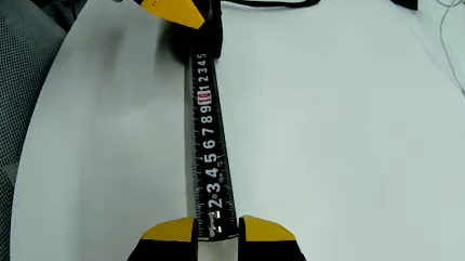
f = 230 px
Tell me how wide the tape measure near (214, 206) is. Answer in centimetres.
2.1cm.

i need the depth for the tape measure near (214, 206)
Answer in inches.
4.6in.

